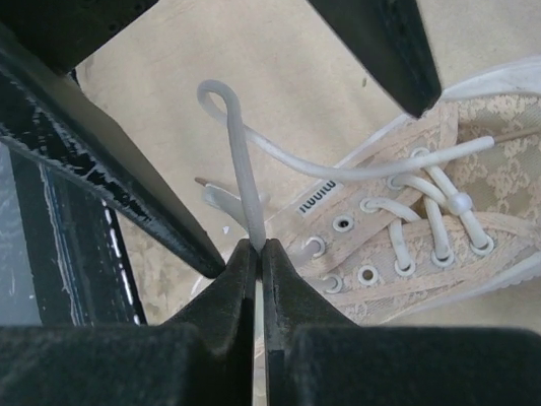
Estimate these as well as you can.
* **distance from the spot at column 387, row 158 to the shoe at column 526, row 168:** 6 centimeters.
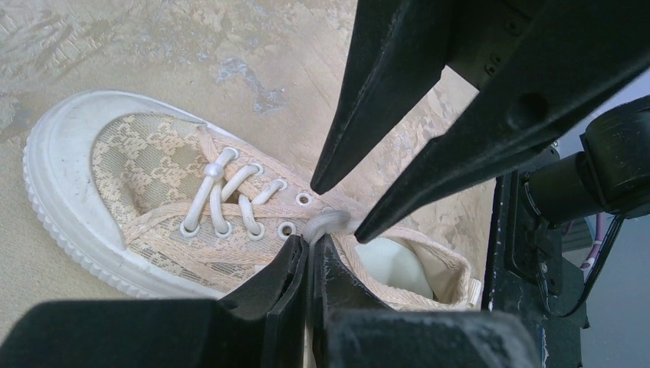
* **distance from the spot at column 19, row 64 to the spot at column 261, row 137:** 15 centimeters.
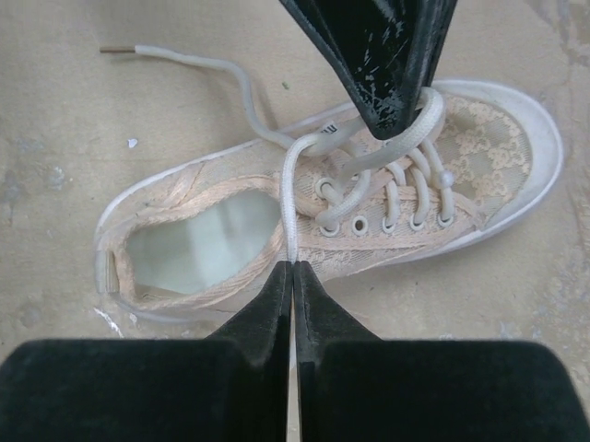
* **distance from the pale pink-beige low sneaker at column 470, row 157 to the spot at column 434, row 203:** 4 centimeters.
